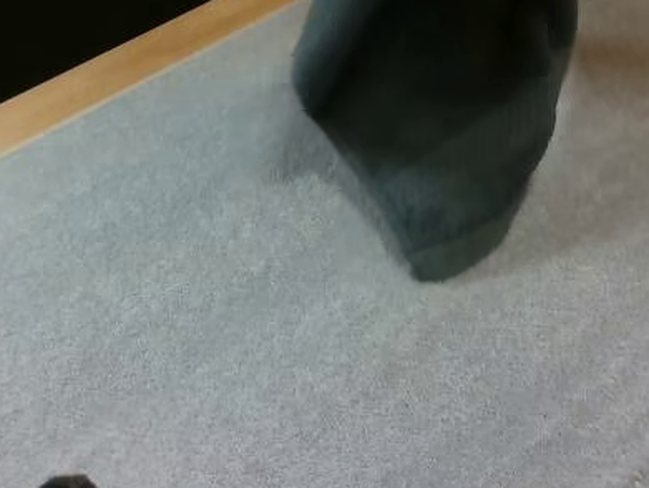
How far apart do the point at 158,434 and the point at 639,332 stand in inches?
9.91

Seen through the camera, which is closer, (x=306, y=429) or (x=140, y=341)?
(x=306, y=429)

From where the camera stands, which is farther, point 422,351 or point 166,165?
point 166,165

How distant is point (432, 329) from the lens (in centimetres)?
53.5

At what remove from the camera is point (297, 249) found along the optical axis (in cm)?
58.6

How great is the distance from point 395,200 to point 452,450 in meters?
0.159

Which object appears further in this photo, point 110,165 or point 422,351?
point 110,165

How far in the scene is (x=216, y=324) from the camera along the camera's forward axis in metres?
0.553

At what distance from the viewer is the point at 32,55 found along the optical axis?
0.794 metres

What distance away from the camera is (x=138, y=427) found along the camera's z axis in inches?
20.05

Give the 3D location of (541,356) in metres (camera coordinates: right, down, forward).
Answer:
(0.112, 0.058, 0.515)

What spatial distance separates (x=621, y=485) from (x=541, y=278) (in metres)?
0.132

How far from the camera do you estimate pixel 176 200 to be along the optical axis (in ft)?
2.050

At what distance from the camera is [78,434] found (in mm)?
510

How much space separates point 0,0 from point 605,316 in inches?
20.37

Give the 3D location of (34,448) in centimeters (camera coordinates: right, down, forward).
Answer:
(-14.4, 10.2, 50.6)

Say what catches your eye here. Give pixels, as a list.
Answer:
- hanging towel [452,70]

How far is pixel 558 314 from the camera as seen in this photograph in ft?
1.752
